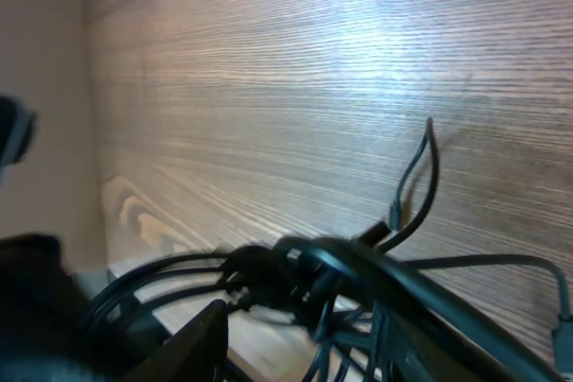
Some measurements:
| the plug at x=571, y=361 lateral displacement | 5.8 in right. |
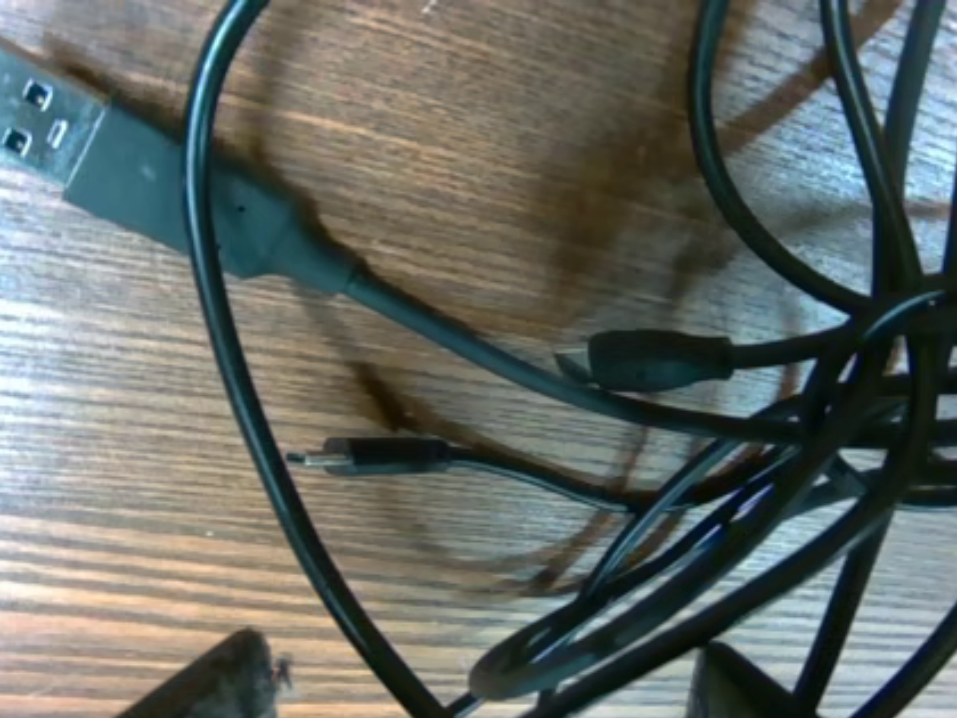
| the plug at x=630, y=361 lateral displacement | 1.0 in right. |
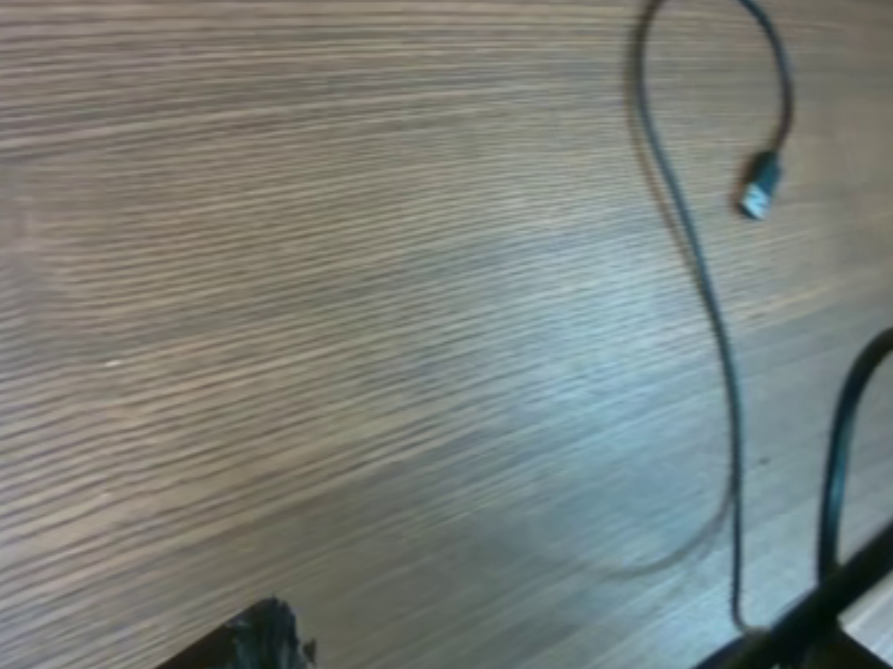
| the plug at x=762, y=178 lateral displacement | 3.7 in right. |
